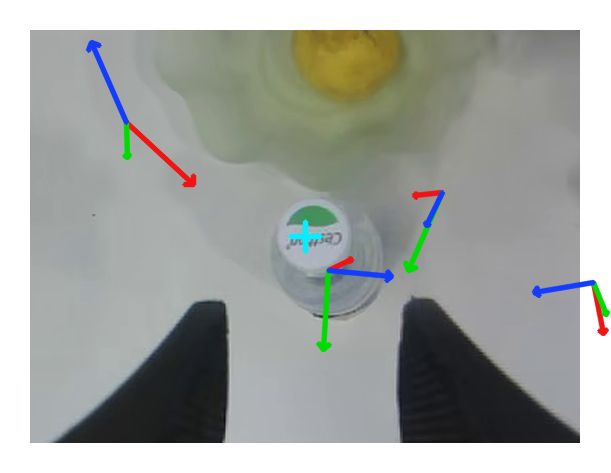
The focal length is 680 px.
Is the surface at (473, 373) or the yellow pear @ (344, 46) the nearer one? The surface at (473, 373)
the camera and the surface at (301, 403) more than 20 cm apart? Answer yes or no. Yes
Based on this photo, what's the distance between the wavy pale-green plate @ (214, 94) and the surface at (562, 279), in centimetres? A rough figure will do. Approx. 26 cm
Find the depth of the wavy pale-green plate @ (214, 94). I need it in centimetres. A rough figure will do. Approx. 46 cm
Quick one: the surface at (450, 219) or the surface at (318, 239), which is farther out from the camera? The surface at (450, 219)
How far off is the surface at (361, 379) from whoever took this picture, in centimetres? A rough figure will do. Approx. 45 cm
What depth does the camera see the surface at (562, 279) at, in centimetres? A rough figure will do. Approx. 45 cm
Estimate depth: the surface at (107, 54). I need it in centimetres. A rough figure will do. Approx. 51 cm
